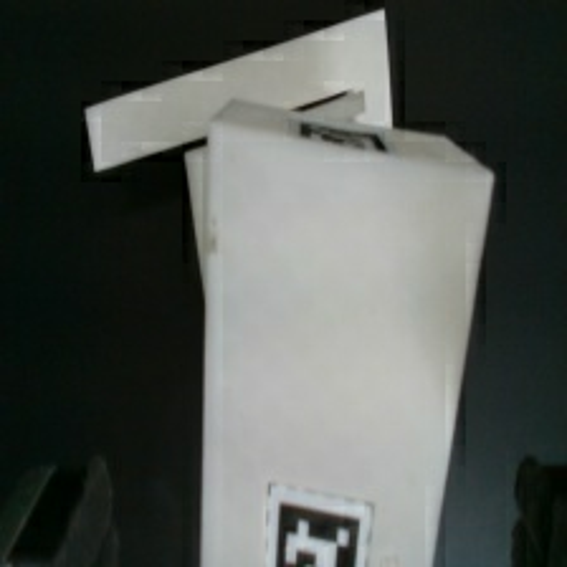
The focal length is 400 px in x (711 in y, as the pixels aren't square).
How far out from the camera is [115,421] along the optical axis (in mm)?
280

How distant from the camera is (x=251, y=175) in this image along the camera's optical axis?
0.080 m

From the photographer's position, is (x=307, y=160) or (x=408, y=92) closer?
(x=307, y=160)

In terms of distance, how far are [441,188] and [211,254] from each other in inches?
1.86

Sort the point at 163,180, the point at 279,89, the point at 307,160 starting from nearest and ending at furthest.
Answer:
the point at 307,160 < the point at 279,89 < the point at 163,180

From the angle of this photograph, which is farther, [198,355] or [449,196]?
[198,355]

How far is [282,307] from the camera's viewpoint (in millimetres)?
86

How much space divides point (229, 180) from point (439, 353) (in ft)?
0.161

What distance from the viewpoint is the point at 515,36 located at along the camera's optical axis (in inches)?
9.83

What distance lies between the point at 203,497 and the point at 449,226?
65 mm

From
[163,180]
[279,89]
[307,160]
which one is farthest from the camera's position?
[163,180]

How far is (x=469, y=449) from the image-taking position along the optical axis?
0.283m

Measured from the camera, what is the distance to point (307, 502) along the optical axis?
0.096m

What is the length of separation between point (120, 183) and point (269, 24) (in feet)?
0.368

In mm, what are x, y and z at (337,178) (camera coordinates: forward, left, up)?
(80, -10, 11)

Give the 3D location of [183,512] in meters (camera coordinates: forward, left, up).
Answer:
(0.289, 0.075, -0.095)

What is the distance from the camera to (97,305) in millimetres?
270

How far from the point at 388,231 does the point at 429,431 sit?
0.094 feet

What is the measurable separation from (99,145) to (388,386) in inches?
7.82

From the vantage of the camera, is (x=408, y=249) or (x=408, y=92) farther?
(x=408, y=92)

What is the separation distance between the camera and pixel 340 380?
8.9 centimetres

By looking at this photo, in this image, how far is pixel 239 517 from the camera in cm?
9.7

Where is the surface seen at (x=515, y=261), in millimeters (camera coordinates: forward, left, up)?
(267, -151, 6)
